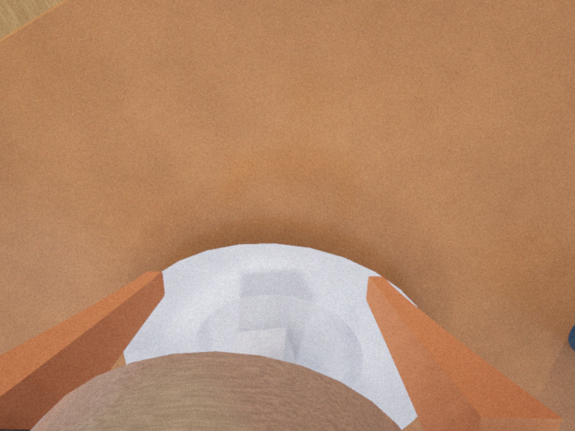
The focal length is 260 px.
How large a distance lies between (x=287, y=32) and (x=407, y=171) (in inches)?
3.97

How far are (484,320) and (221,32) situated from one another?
10.31 inches

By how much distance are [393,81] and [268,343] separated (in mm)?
193

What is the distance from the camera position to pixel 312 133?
0.153 m

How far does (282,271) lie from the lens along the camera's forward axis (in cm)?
17.9

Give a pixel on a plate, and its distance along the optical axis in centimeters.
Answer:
[278,300], 20.2 centimeters

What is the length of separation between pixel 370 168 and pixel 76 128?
7.15 inches

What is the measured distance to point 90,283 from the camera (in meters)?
0.214

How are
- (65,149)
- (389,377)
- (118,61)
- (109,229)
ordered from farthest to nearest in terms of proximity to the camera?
(389,377) > (109,229) > (65,149) > (118,61)

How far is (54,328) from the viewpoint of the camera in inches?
3.23

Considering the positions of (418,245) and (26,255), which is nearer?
(418,245)

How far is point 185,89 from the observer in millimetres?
148

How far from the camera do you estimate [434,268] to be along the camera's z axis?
0.606ft

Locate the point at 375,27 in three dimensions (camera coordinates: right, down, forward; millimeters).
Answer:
(44, -93, 130)

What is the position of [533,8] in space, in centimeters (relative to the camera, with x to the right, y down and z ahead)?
(11.5, -9.6, 12.2)

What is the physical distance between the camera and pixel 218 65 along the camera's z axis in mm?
141

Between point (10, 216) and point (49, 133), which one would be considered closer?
point (49, 133)

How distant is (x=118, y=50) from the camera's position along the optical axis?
0.465 ft
